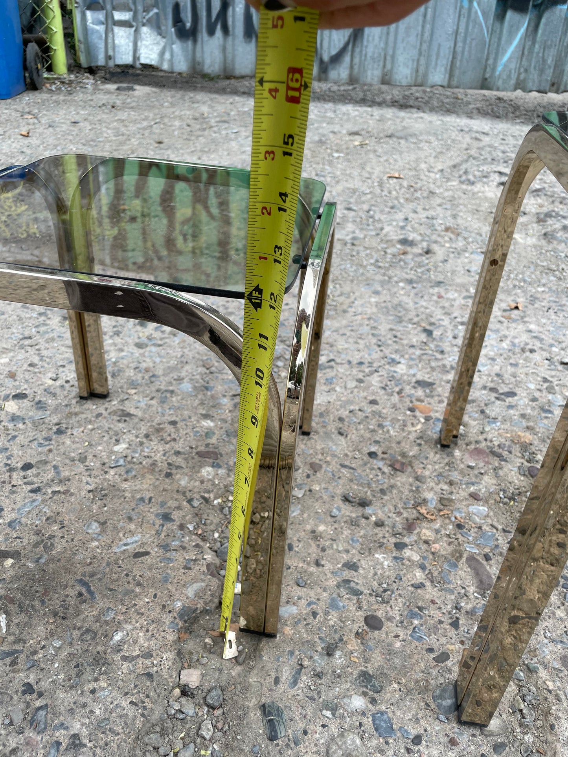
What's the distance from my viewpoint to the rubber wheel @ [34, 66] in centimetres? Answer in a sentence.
I'd say 479 cm.
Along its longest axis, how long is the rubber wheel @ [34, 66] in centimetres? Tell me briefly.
Roughly 24 cm at its longest.
